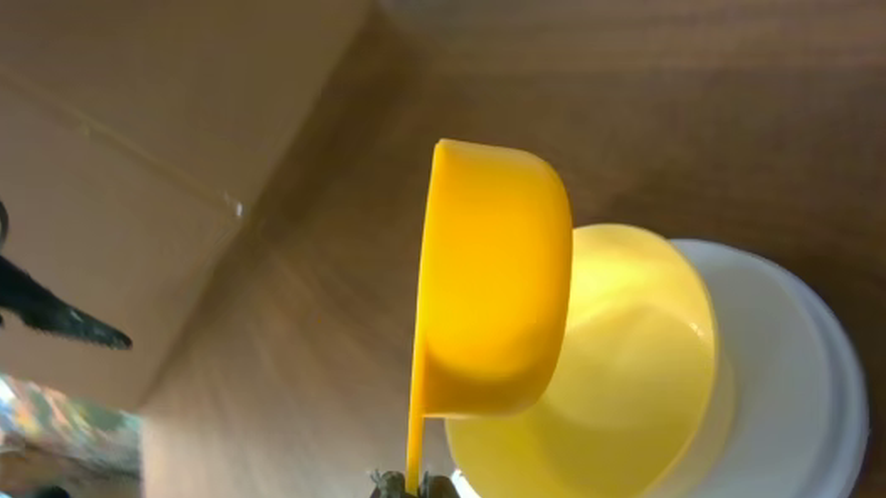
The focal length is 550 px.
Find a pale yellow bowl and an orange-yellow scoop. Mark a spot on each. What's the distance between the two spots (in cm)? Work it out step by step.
Pale yellow bowl: pixel (587, 460), depth: about 22.8 cm
Orange-yellow scoop: pixel (493, 283), depth: about 9.7 cm
Difference across the image: about 8.9 cm
Depth difference = 22.8 - 9.7 = 13.1 cm
Straight-line distance = sqrt(difference across the image^2 + depth difference^2) = sqrt(8.9^2 + 13.1^2) = 15.8 cm
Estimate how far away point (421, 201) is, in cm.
50.9
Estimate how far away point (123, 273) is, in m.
0.874
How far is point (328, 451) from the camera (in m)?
0.450
